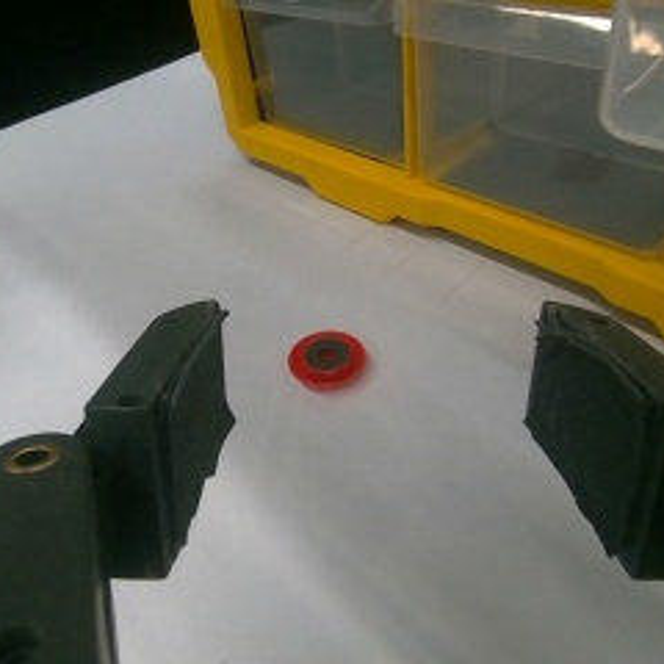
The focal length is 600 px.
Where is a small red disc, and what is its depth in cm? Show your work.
Pixel: (325, 361)
Edge pixels: (289, 361), (363, 361)
Apparent size = 363 - 289 = 74 px
True size: about 2.8 cm
Distance = focal length * true size / apparent size = 600 * 2.8 / 74 = 22.7 cm
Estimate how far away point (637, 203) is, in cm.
21.0
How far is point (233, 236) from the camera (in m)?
0.310
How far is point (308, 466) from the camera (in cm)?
19.8
